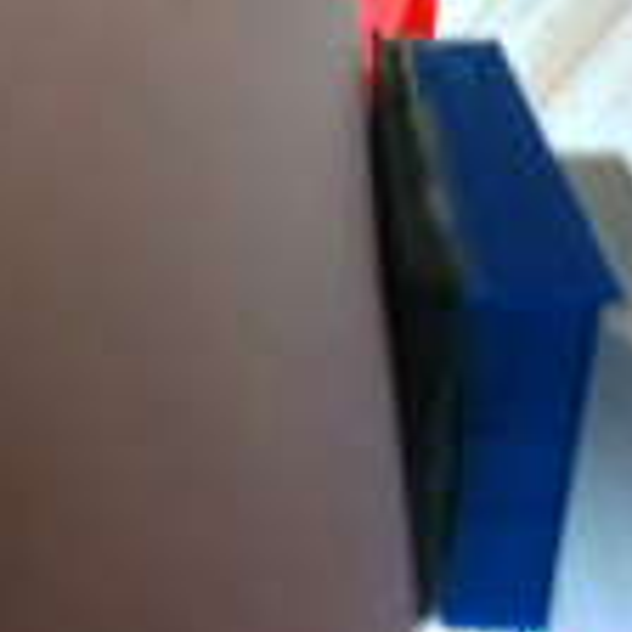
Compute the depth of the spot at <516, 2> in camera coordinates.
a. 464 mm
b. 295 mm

a. 464 mm

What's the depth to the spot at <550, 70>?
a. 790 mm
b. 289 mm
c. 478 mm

c. 478 mm

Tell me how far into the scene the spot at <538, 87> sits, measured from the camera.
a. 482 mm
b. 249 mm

a. 482 mm

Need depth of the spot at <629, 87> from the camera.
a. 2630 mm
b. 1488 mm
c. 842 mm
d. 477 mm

d. 477 mm

